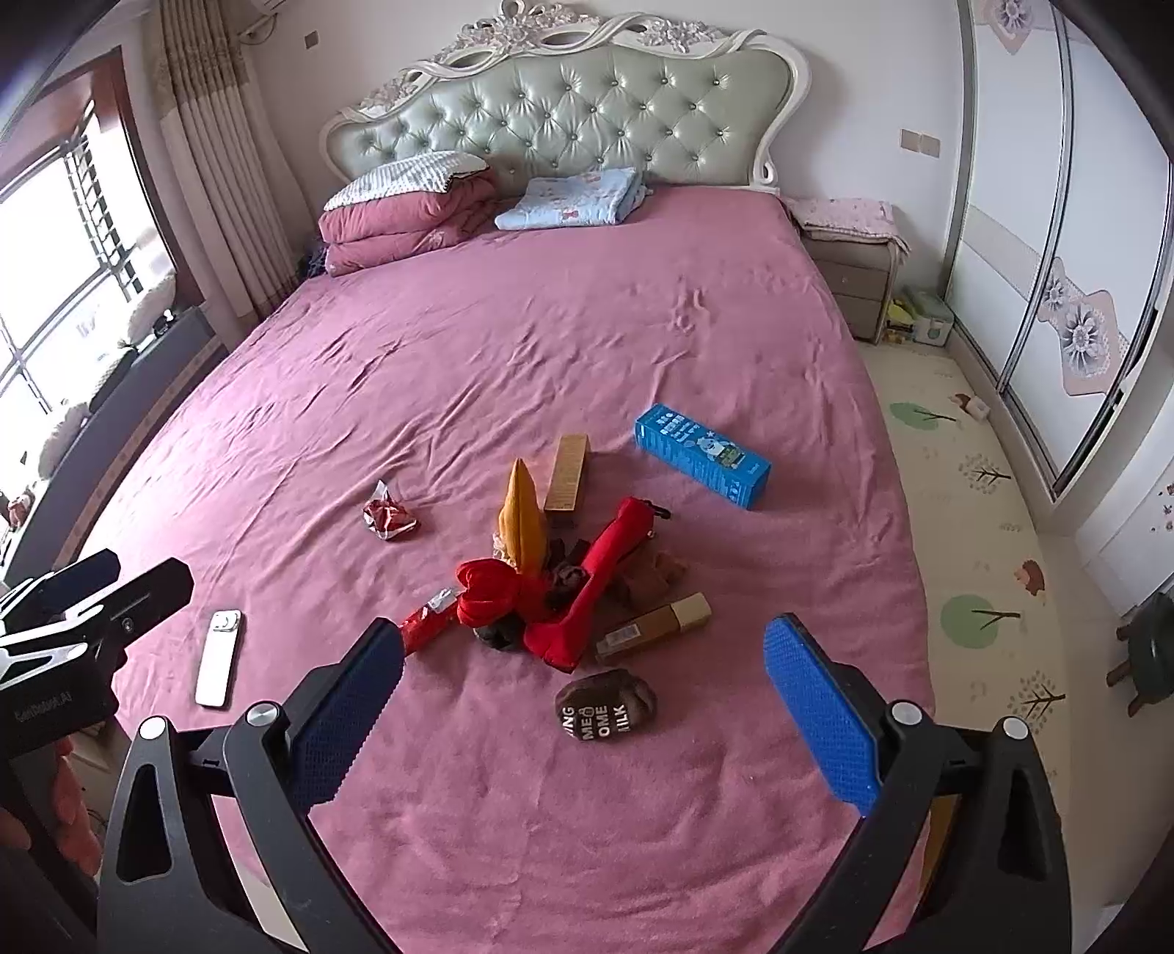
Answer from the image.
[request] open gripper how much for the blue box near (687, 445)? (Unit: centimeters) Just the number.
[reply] 6.2
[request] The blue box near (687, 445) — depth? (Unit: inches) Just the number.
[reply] 20.7
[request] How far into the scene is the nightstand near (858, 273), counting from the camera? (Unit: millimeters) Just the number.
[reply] 1312
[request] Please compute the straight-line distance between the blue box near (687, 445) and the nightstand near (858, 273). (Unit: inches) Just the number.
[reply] 56.1
